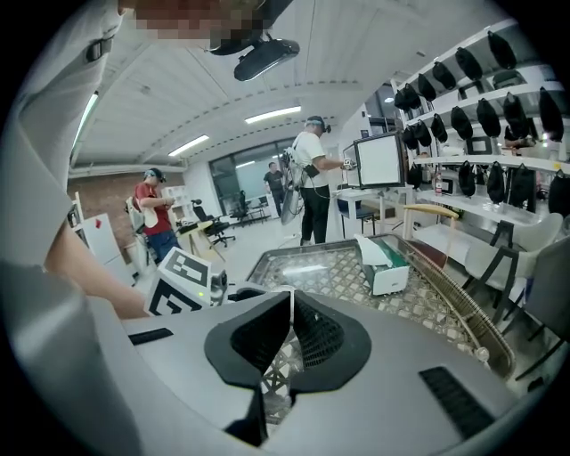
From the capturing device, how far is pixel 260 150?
158.45 inches

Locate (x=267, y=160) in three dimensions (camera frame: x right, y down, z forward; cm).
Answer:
(-78.8, -222.9, 414.6)

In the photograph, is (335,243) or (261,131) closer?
(335,243)

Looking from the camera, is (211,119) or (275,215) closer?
(211,119)

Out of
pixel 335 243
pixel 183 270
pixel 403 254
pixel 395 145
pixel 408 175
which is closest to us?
pixel 183 270

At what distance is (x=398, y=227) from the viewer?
6.003 ft

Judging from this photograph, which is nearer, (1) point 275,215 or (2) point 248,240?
(2) point 248,240

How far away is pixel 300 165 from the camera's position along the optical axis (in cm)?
127.1

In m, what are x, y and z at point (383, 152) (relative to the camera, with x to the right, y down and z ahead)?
(0.752, -0.619, 0.895)

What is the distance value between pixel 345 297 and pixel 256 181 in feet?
15.182

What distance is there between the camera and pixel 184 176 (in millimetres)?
4075

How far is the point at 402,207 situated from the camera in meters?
2.092

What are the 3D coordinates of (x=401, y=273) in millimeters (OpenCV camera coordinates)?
(248, 103, 247)

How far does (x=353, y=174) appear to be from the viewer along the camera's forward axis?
135.5 cm

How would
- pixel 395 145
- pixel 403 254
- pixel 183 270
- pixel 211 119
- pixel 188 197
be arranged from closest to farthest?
pixel 183 270 < pixel 403 254 < pixel 395 145 < pixel 211 119 < pixel 188 197

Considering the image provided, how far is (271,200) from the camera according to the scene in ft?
13.941

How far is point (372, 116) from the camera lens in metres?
3.467

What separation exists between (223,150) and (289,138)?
2249mm

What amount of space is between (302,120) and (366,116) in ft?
6.989

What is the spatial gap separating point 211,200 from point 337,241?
503.4cm

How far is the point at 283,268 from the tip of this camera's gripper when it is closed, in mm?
404

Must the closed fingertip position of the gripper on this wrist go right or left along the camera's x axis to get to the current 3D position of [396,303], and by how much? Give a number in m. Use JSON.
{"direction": "right", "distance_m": 0.254}

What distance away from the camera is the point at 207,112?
1992mm

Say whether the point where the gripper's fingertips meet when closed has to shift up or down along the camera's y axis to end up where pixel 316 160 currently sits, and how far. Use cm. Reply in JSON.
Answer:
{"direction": "up", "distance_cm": 67.7}

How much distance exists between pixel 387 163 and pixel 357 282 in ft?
3.479

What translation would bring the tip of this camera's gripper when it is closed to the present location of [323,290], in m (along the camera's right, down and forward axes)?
(0.097, 0.122, 0.246)

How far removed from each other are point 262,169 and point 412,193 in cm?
416.4
